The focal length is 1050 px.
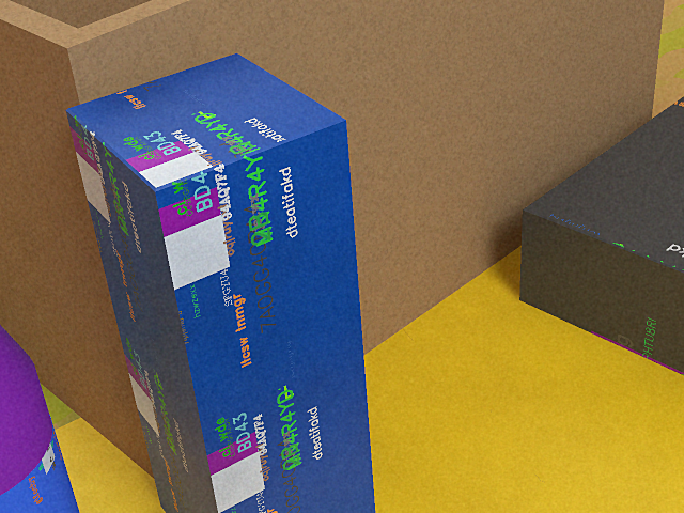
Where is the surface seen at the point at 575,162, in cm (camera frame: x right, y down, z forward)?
(14.1, -5.7, 64.2)

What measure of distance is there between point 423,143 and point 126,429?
0.658 feet

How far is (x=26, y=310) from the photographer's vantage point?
520mm

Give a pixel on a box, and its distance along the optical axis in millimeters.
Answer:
[233,288], 348 millimeters

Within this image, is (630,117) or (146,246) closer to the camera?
(146,246)

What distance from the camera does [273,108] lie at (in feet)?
1.157

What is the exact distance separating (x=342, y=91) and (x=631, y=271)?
17.1 cm

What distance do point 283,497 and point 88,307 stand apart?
0.123 metres

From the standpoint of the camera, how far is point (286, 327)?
0.370 meters

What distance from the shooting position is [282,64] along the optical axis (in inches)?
17.24

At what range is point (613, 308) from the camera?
1.769 feet

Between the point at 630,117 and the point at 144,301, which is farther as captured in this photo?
the point at 630,117

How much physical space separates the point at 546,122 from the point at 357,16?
18.2cm

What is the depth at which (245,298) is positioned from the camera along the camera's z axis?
1.158 ft

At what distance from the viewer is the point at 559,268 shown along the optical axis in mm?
554

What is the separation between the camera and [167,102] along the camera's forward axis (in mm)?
363

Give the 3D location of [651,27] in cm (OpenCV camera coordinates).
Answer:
(18.8, -14.0, 64.7)
